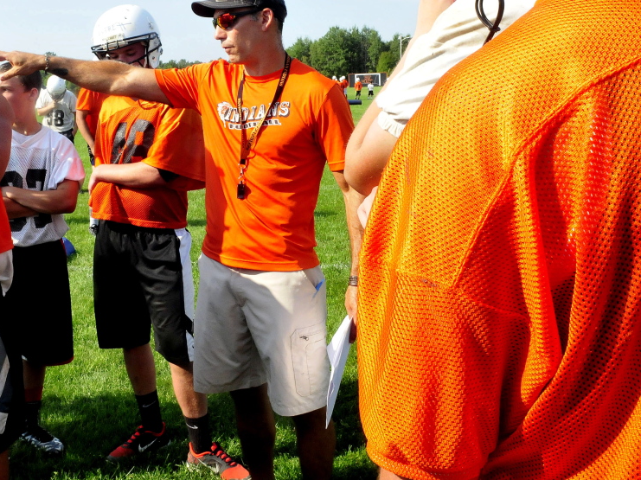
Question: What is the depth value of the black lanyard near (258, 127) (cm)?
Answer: 274.8 cm

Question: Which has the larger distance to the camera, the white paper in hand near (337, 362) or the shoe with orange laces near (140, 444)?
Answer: The shoe with orange laces

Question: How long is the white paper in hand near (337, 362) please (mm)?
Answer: 250 mm

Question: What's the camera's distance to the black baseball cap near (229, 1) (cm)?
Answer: 289.1 cm

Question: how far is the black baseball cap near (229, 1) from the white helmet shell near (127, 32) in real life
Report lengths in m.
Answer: 0.565 m

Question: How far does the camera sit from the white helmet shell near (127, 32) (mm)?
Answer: 3308 mm

